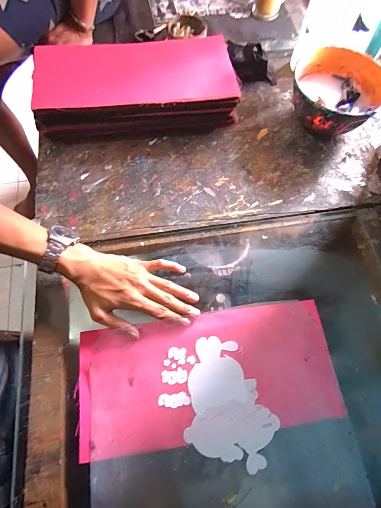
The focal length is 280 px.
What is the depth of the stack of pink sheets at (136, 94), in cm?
53.9
